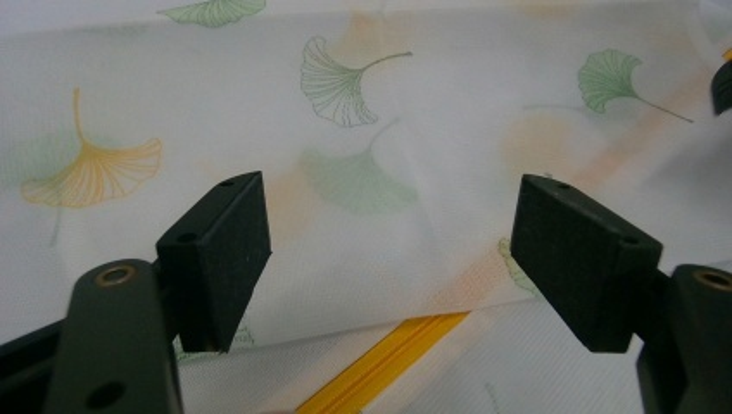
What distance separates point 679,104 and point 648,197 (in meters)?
0.080

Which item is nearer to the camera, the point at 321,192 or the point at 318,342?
the point at 318,342

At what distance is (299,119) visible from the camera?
189mm

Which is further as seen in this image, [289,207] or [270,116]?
[270,116]

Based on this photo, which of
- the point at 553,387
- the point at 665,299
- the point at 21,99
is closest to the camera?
the point at 665,299

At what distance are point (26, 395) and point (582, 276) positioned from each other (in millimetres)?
106

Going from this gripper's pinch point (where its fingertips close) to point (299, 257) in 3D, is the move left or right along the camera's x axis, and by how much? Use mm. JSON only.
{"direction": "left", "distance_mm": 31}

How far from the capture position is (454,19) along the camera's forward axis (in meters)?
0.246

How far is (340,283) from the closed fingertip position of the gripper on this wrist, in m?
0.051

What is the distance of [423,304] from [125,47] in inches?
8.57

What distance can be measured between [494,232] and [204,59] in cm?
18.2

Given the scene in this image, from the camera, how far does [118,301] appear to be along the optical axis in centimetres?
6.5

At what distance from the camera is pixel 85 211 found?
0.154m

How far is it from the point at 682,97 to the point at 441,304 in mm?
198

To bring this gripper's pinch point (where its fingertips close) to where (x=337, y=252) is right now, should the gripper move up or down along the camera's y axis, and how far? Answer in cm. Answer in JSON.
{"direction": "down", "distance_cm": 2.3}

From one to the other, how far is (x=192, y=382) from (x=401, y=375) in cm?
6.8

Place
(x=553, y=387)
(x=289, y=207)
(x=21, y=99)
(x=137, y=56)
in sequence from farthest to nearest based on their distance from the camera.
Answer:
1. (x=137, y=56)
2. (x=21, y=99)
3. (x=289, y=207)
4. (x=553, y=387)

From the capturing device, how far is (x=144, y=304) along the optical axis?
64 millimetres

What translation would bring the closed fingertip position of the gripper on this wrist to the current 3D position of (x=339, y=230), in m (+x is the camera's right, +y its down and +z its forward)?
(-0.016, 0.014, 0.048)

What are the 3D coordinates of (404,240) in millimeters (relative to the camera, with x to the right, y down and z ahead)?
(16, 14, 155)

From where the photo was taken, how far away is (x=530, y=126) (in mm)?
194

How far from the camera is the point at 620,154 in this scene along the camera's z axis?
0.615 feet

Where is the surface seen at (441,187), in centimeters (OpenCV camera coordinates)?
(3.4, -0.9, 17.1)

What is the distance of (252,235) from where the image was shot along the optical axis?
9.5 cm

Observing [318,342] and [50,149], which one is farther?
[50,149]

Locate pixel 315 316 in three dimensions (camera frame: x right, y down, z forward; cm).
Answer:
(-1.9, 4.0, 13.6)

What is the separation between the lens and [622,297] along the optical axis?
74 mm
